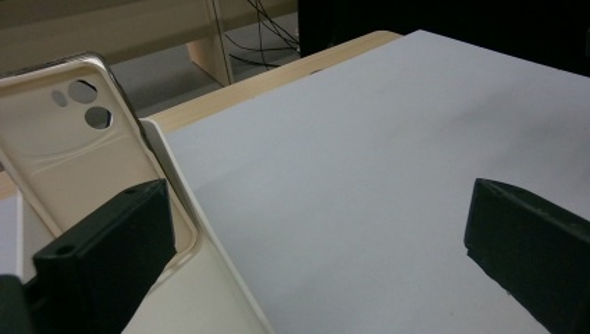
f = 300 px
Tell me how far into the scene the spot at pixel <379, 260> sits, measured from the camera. It's about 9.8 in away.
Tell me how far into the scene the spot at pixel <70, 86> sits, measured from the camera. It's about 8.8 in away.
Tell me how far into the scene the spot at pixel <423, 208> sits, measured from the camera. It's about 11.3 in away.
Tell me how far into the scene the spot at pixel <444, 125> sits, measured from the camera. It's about 15.0 in away.
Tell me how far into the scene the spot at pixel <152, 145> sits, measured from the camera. It's about 9.8 in away.
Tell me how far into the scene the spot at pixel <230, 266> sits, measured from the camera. It's about 6.0 in away.
